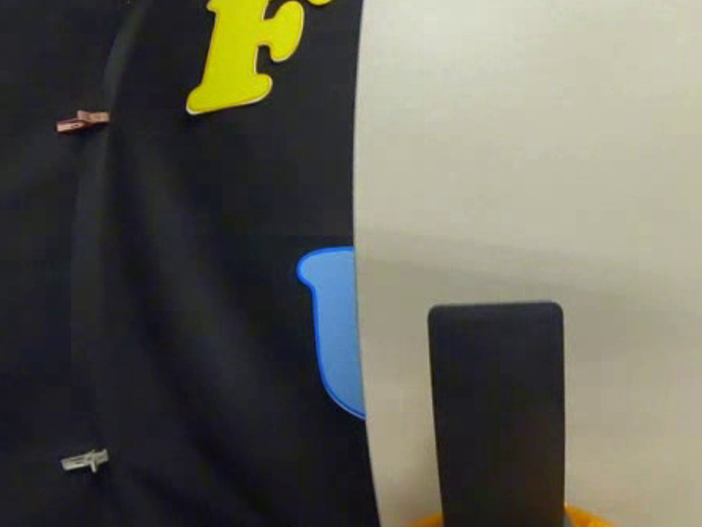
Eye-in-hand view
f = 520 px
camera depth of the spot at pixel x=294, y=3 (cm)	82
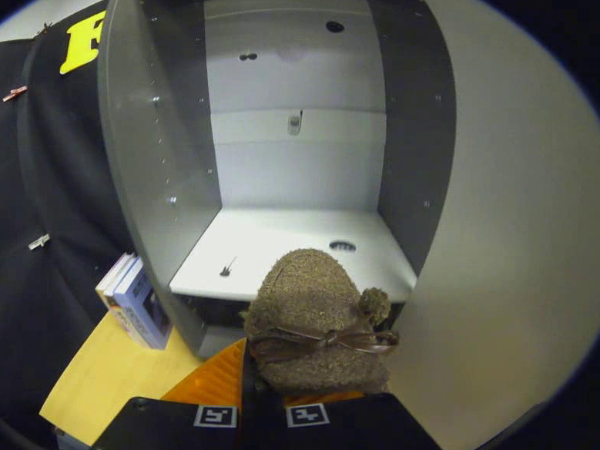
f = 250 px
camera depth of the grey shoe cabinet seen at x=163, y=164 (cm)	29
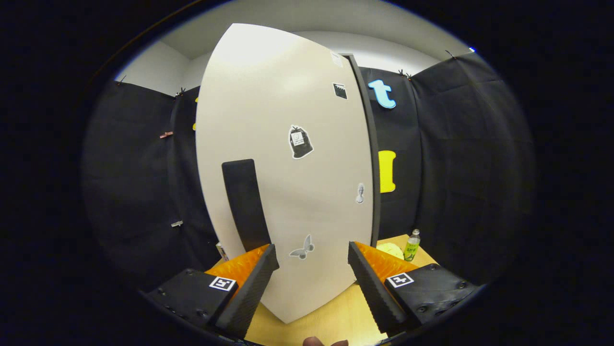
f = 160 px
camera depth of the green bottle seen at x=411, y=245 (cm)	51
